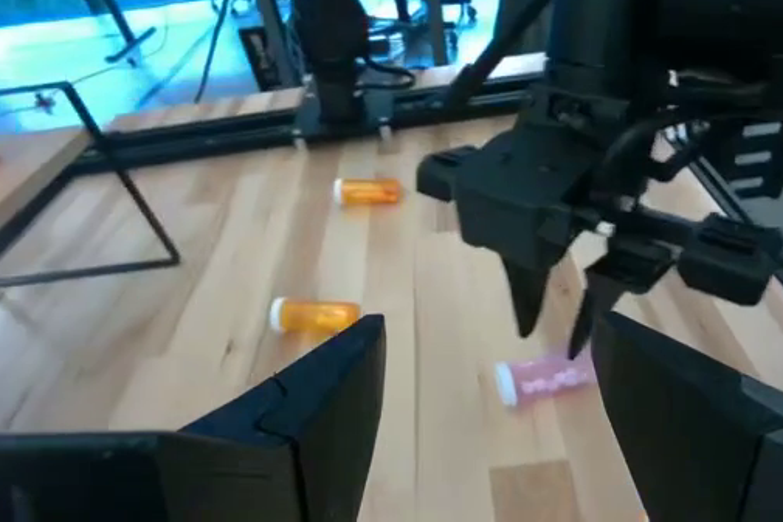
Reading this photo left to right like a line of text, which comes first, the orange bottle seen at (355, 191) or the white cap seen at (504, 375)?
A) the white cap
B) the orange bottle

B

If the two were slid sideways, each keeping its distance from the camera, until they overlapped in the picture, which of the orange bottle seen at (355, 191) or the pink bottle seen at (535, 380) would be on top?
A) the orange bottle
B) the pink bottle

B

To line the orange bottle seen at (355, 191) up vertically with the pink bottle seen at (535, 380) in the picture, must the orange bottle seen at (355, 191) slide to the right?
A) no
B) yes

B

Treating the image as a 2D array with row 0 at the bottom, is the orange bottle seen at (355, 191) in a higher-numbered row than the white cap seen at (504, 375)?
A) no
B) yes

B

